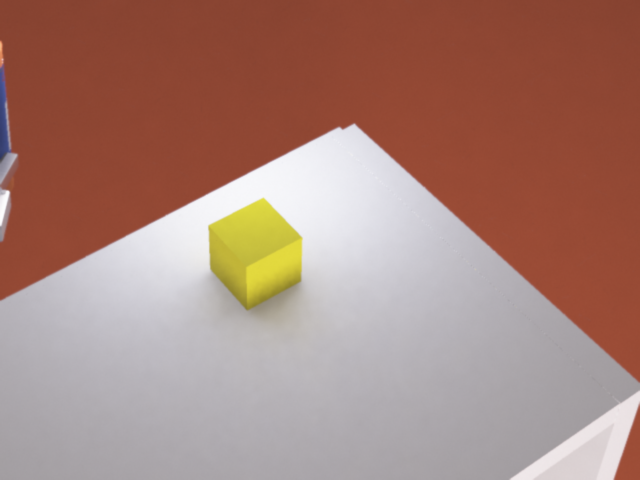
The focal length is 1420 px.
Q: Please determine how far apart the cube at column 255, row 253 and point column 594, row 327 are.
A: 1.77 m
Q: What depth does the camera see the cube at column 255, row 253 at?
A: 0.75 m
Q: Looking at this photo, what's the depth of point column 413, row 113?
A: 2.78 m
